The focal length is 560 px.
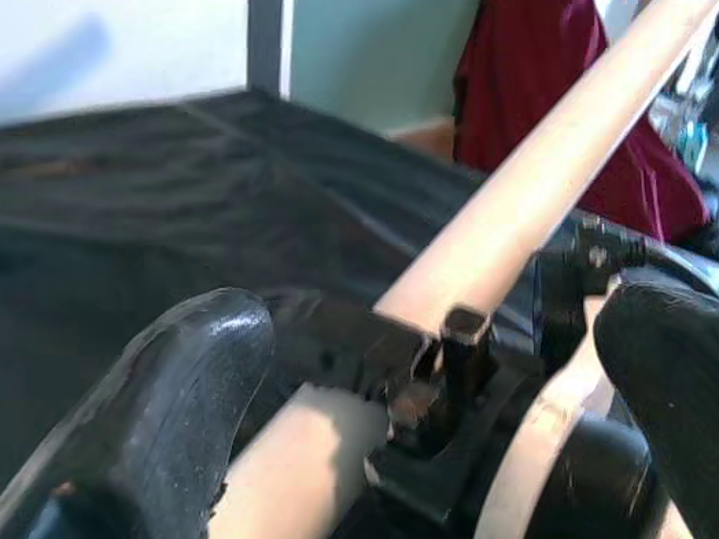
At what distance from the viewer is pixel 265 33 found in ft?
2.972

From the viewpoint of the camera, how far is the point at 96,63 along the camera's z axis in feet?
2.402

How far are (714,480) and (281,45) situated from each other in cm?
95.7

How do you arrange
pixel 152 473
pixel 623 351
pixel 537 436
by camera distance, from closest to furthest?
1. pixel 152 473
2. pixel 623 351
3. pixel 537 436

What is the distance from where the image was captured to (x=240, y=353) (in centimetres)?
8.7

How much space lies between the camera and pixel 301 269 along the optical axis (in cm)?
49.8

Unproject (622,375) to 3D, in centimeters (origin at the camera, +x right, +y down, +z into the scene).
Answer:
(4.5, 1.8, 9.3)

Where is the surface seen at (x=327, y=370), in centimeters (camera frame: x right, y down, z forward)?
(-0.9, 2.9, 16.0)

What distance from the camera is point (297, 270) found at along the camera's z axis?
495mm

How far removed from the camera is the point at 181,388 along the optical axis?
6.8 centimetres

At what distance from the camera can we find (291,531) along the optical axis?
0.478ft

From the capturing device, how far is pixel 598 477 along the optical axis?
11.7 cm

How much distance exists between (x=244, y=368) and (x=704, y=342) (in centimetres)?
6.7

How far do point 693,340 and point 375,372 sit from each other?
3.50 inches

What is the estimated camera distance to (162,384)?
2.62 inches

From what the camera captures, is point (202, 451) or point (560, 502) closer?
point (202, 451)

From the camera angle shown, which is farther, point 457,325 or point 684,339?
point 457,325

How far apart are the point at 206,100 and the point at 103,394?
0.871m

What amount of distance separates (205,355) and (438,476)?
7.8 centimetres

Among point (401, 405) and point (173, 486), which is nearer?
point (173, 486)

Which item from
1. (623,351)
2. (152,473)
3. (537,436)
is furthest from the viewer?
(537,436)

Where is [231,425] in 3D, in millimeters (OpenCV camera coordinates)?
(-19, 24, 85)

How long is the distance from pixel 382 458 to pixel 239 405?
65 millimetres
